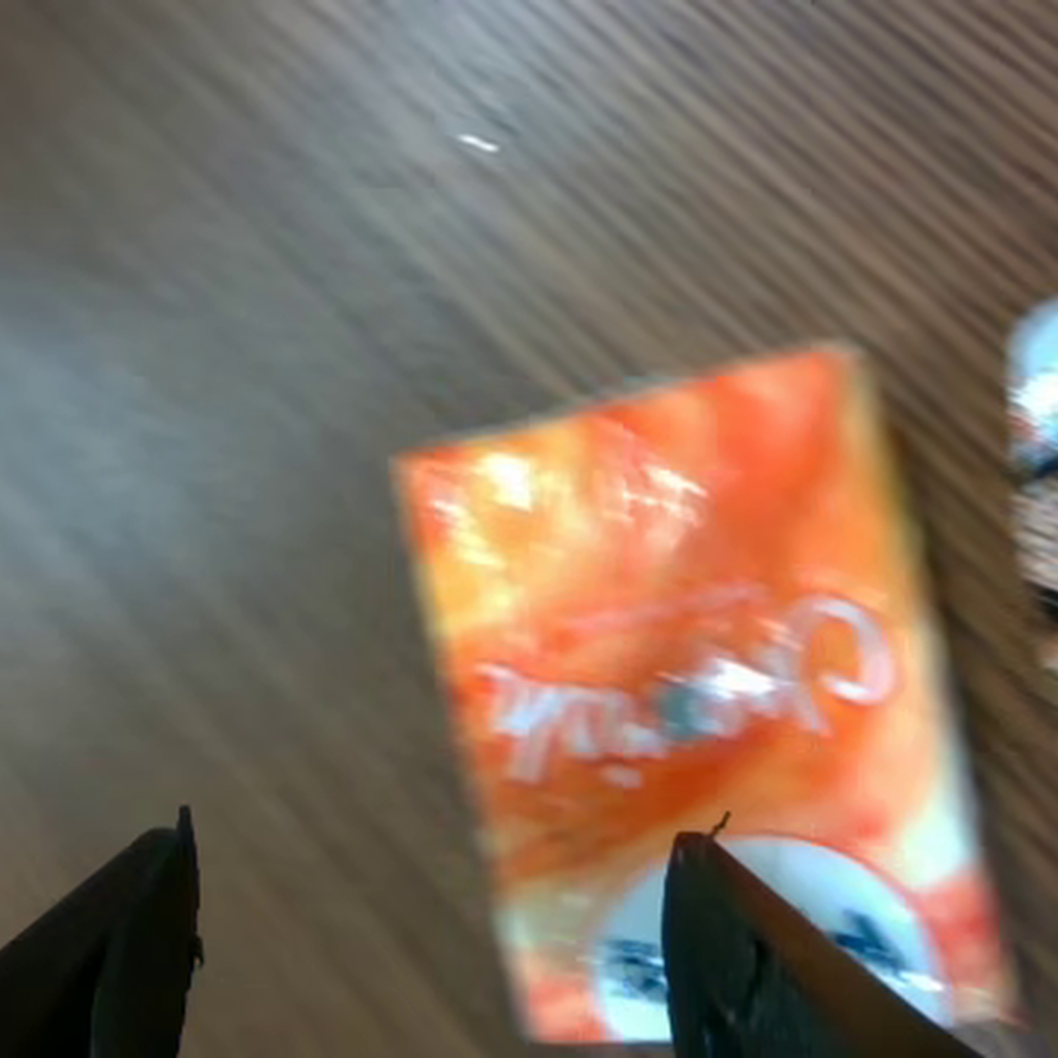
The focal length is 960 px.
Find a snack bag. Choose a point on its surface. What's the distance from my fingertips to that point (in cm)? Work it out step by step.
Where the fingertips would meet: pixel (424, 876), depth: about 9.5 cm
Snack bag: pixel (686, 636), depth: about 9.9 cm
Forward = object depth - fingertip depth = 9.9 - 9.5 = 0.4 cm
Right of the fingertips: about 2.7 cm
Down from the fingertips: about -2.3 cm
Total distance = sqrt(forward^2 + right^2 + down^2) = sqrt(0.4^2 + 2.7^2 + (-2.3)^2) = 3.6 cm
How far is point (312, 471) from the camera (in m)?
0.147
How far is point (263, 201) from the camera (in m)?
0.146
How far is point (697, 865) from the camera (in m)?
0.083
